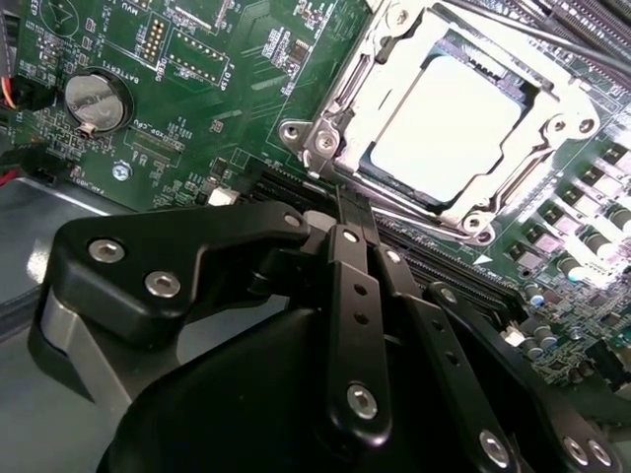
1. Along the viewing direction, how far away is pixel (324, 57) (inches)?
5.2 inches
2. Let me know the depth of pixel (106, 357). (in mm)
67 millimeters
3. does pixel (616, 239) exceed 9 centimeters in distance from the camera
yes
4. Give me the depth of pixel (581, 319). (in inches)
7.6 inches
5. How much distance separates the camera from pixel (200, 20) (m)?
0.127 meters
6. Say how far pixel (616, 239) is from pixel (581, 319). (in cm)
5.1 centimeters
